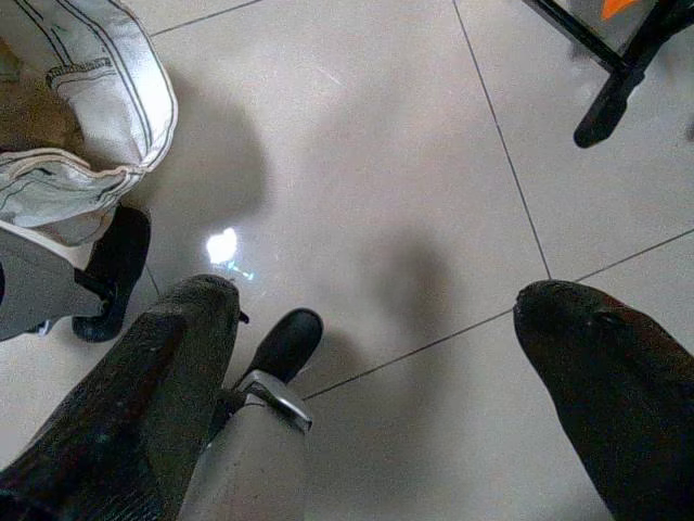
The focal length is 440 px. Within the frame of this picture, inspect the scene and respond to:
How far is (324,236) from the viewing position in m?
0.625

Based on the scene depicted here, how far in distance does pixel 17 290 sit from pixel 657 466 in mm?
422

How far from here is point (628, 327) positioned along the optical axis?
7.2cm

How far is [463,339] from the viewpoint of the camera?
64.7 cm

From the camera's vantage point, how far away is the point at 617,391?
7.0 centimetres

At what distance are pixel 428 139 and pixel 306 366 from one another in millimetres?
369

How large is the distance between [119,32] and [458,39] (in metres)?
0.467

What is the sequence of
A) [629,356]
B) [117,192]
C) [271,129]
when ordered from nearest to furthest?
1. [629,356]
2. [117,192]
3. [271,129]

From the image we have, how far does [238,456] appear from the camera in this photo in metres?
0.218

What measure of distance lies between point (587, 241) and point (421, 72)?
36.3 cm

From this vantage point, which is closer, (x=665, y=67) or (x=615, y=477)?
(x=615, y=477)

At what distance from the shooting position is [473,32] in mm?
634

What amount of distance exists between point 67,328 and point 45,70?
14.75 inches

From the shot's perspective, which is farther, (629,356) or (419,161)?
(419,161)

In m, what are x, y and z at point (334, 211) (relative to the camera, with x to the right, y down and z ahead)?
(-0.018, -0.063, 0.625)

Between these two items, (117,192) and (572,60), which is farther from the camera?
(572,60)

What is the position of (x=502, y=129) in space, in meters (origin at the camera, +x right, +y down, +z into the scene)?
(0.227, -0.184, 0.642)

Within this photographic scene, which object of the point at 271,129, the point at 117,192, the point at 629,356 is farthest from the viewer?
the point at 271,129

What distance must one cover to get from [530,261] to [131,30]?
0.573m

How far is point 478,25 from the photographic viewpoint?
0.635 metres

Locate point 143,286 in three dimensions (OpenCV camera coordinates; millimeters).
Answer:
(-281, 42, 604)

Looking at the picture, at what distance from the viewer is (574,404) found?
82mm

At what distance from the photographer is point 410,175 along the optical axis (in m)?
0.632
